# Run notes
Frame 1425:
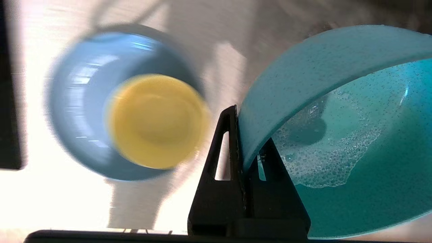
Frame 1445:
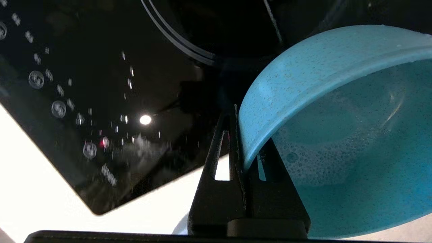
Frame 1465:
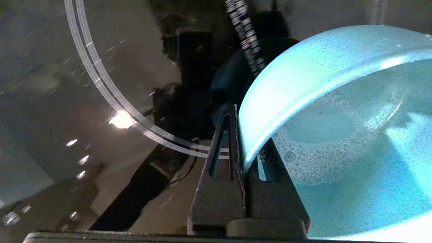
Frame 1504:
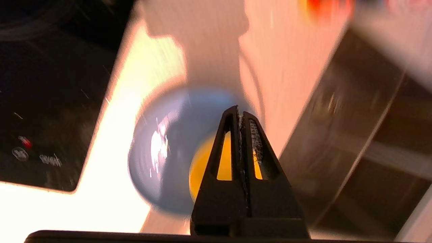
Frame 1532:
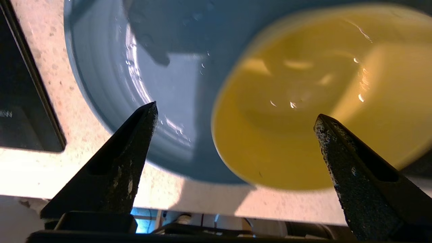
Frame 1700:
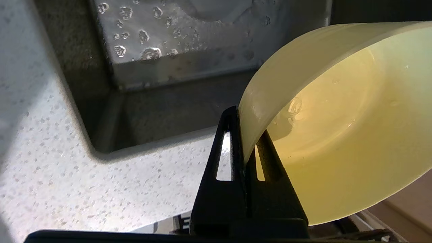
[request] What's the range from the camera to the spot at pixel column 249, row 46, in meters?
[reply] 0.452
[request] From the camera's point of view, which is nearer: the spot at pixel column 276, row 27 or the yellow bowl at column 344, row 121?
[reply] yellow bowl at column 344, row 121
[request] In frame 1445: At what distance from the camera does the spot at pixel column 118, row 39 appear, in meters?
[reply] 0.190
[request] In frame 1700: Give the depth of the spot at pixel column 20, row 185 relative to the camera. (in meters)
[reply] 0.188
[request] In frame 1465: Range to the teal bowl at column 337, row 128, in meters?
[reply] 0.156
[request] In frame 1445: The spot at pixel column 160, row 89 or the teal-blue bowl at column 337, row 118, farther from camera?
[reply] spot at pixel column 160, row 89
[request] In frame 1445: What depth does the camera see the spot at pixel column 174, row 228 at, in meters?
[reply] 0.246
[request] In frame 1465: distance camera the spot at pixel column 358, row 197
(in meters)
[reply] 0.145
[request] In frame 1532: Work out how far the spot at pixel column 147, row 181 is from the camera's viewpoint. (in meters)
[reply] 0.216
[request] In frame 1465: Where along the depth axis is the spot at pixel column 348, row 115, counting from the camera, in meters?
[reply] 0.152
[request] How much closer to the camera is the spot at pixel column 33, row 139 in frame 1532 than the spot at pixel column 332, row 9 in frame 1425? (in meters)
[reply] 0.164
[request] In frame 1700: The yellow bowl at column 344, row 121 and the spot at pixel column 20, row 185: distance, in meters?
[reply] 0.273
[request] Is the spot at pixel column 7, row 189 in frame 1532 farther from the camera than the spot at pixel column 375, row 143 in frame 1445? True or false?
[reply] true
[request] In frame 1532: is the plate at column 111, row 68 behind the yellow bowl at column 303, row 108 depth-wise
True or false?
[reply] false
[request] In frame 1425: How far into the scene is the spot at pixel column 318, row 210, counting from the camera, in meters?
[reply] 0.152
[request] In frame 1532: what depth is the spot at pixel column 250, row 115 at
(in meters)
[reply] 0.160
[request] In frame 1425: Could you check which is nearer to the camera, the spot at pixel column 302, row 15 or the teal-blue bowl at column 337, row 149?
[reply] teal-blue bowl at column 337, row 149
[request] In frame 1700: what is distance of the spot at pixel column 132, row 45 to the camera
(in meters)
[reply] 0.361
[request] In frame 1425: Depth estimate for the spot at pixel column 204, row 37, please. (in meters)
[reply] 0.294
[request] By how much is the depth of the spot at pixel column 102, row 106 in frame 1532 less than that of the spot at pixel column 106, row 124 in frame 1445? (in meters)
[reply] 0.062
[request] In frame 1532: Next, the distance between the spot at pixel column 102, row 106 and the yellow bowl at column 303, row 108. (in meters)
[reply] 0.142
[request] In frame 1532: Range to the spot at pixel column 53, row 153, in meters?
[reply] 0.193
